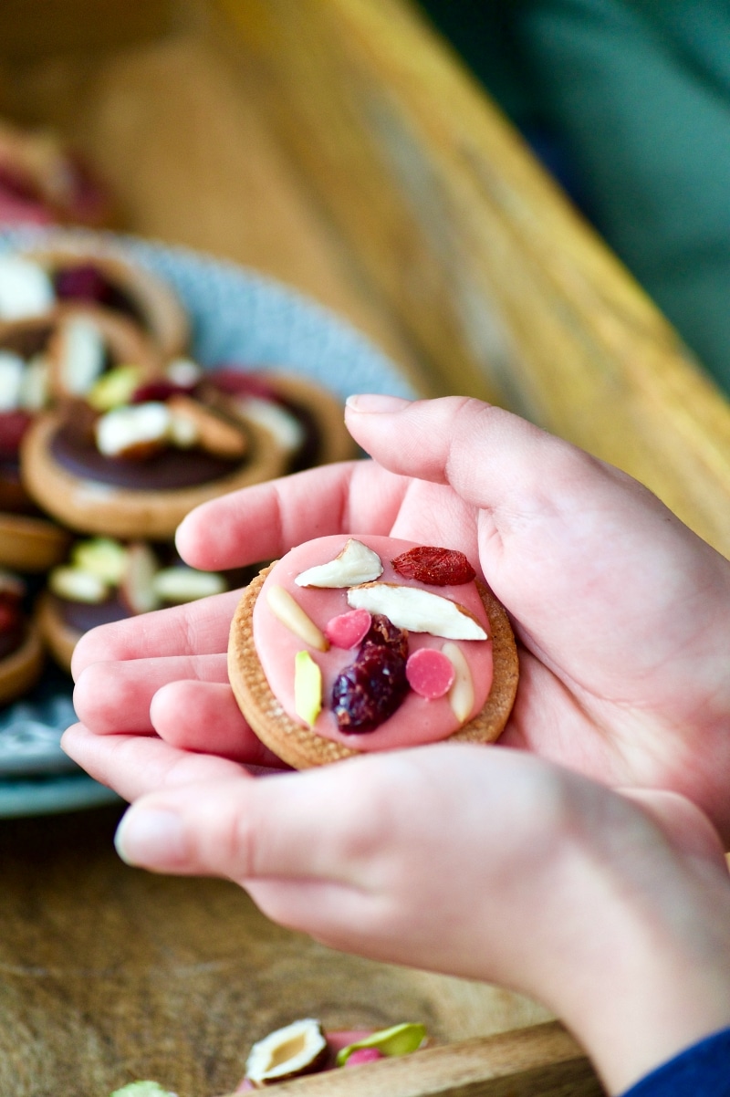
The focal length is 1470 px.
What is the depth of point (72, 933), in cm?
32.7
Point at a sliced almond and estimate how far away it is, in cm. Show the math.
Pixel: (417, 610)
Edge pixels: (349, 590), (485, 633)
Size in pixels = sqrt((485 - 349)^2 + (633 - 590)^2) = 143 px
True size: about 2.7 cm
Distance = focal length * true size / size in pixels = 1470 * 2.7 / 143 = 27.8 cm
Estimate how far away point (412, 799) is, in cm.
22.7
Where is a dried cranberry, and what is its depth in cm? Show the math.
Pixel: (370, 689)
Edge pixels: (343, 731), (393, 648)
Size in pixels = sqrt((393 - 343)^2 + (731 - 648)^2) = 97 px
True size: about 1.7 cm
Distance = focal length * true size / size in pixels = 1470 * 1.7 / 97 = 25.8 cm
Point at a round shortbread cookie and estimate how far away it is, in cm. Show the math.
Pixel: (331, 750)
Edge pixels: (234, 691), (516, 683)
Size in pixels = sqrt((516 - 234)^2 + (691 - 683)^2) = 282 px
True size: about 5.1 cm
Distance = focal length * true size / size in pixels = 1470 * 5.1 / 282 = 26.6 cm
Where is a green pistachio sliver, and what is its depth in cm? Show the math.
Pixel: (388, 1041)
Edge pixels: (338, 1054), (425, 1032)
Size in pixels = sqrt((425 - 338)^2 + (1054 - 1032)^2) = 90 px
True size: about 1.8 cm
Distance = focal length * true size / size in pixels = 1470 * 1.8 / 90 = 29.4 cm
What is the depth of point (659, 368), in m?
0.384
